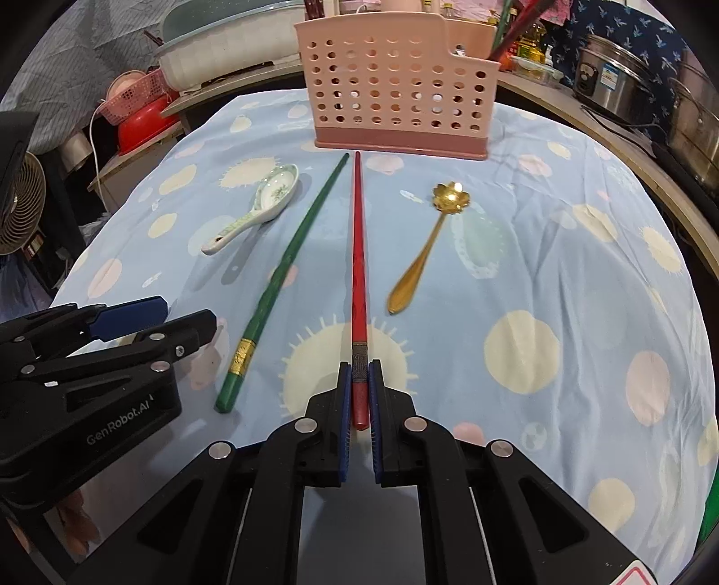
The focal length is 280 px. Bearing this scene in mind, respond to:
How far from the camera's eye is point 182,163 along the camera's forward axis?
0.950 feet

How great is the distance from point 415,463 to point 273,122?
1.385 feet

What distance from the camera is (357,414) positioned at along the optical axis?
11.3cm

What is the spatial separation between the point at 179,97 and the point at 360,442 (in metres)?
0.900

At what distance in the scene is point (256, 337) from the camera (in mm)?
143

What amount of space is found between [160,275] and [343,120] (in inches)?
8.88

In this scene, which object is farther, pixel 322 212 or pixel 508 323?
pixel 322 212

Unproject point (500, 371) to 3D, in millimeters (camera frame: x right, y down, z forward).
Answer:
(70, 35, 125)

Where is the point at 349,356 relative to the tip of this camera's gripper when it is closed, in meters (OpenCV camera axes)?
(-0.007, -0.010, 0.007)

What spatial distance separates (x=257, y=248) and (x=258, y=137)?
0.222 m

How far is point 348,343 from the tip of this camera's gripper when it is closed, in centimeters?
2.1

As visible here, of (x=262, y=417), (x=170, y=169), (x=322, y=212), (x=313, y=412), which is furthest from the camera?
(x=170, y=169)

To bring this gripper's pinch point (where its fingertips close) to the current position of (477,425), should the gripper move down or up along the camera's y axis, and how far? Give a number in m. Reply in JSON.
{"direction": "down", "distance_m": 0.020}

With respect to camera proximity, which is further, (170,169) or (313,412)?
(170,169)

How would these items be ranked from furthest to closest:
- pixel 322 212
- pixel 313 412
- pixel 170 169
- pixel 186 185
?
pixel 170 169 > pixel 186 185 > pixel 322 212 > pixel 313 412

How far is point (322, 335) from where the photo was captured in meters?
0.144

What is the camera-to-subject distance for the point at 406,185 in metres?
0.213

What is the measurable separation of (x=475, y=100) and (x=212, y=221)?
263 mm

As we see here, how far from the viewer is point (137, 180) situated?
1.762 feet

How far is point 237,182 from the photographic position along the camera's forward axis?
0.800 feet

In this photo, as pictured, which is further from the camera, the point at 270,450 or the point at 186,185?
the point at 186,185

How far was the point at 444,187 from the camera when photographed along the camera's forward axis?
19.2 cm

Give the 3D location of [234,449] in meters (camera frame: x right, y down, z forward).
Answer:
(-0.034, 0.039, 0.062)

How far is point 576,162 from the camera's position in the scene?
0.232 metres

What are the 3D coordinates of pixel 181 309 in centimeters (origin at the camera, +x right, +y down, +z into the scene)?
(-12.2, 0.4, 16.0)

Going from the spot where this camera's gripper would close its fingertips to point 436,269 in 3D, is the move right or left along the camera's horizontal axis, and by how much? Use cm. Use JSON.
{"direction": "right", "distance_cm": 4.4}

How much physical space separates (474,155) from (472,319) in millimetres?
189
